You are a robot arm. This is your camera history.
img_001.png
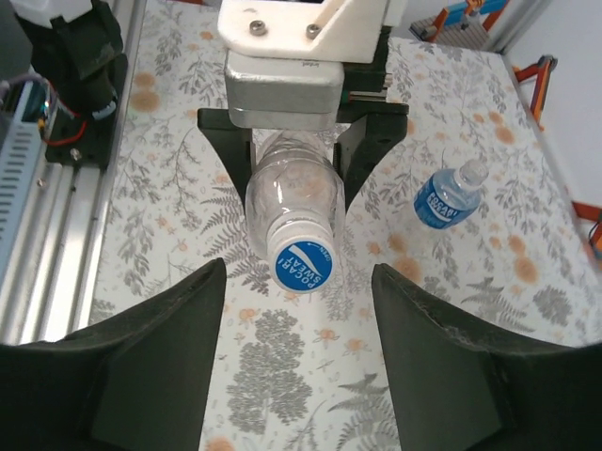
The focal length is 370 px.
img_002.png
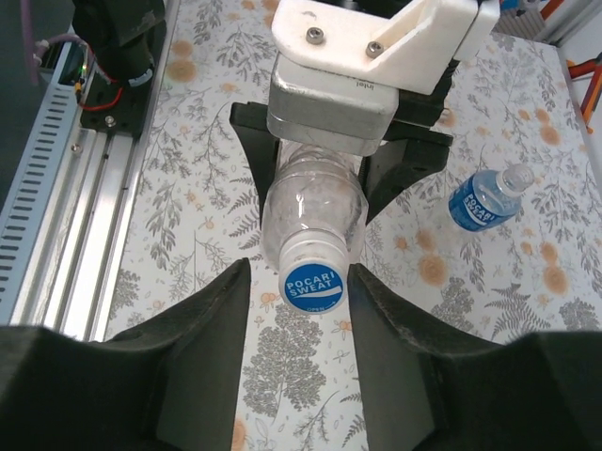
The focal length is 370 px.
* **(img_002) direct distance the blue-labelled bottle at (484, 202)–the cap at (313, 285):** 31.1 cm
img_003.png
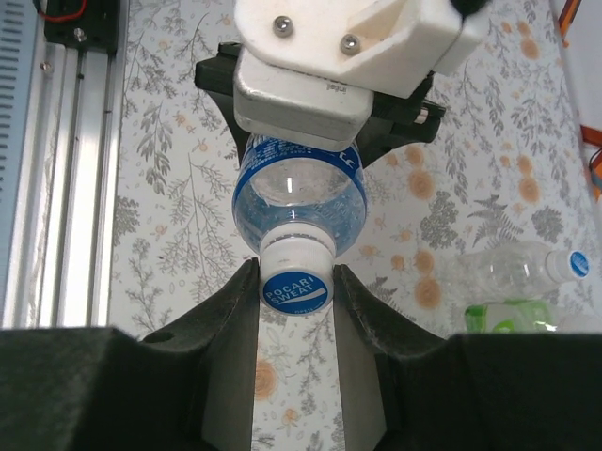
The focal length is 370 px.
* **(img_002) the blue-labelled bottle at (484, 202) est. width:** 6.0 cm
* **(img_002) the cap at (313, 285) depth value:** 15.3 cm
